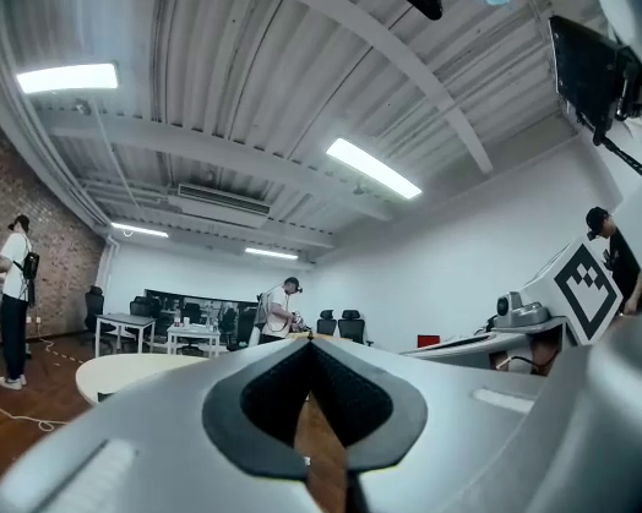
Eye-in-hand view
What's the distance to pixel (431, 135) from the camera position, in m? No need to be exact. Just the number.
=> 1.77
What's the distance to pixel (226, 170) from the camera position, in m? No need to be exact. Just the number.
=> 2.35
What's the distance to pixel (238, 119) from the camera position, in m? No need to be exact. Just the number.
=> 1.59
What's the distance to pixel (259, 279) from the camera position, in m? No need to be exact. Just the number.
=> 5.13
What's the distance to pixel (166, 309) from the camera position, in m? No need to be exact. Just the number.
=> 3.83
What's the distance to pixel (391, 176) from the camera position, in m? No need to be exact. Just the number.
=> 1.69
